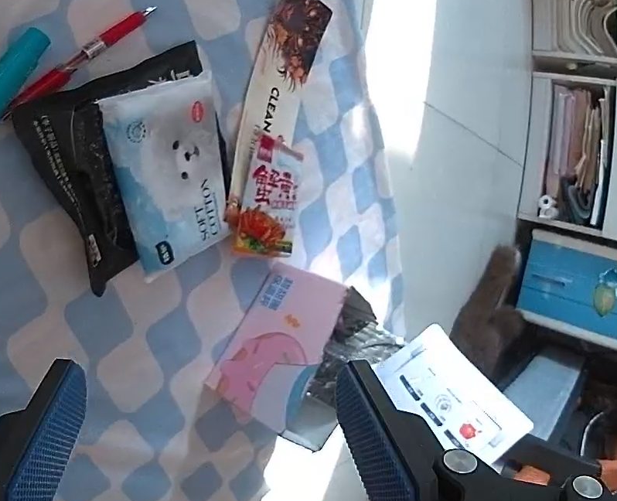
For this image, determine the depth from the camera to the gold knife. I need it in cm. I can't spot any gold knife.
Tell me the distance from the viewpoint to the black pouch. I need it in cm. 28.3 centimeters
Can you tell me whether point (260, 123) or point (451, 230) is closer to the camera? Point (260, 123)
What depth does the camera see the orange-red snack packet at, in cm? 41.9 centimeters
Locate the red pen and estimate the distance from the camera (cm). (89, 57), 27.2 centimeters
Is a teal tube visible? Yes
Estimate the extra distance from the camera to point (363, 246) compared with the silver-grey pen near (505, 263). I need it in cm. There isn't a silver-grey pen in this view.
